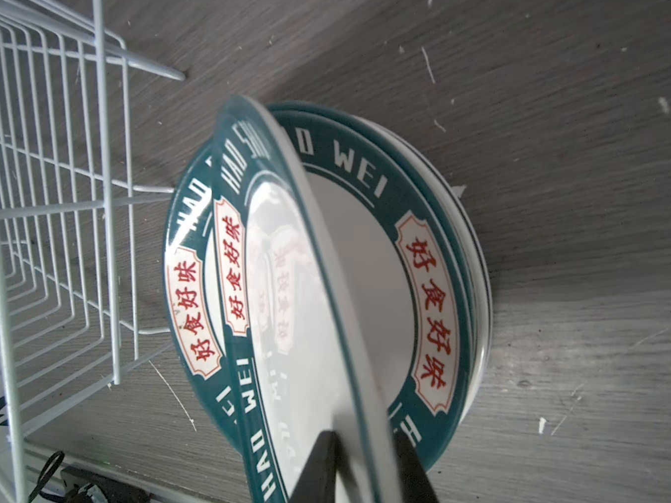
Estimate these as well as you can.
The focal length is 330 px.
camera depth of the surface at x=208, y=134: 238 millimetres
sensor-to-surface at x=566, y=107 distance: 126 millimetres
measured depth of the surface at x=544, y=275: 140 millimetres
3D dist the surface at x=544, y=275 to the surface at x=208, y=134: 219 millimetres
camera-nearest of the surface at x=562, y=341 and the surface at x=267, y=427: the surface at x=562, y=341
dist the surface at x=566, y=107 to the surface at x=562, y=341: 93 millimetres
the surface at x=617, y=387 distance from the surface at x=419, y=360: 89 millimetres
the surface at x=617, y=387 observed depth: 131 millimetres
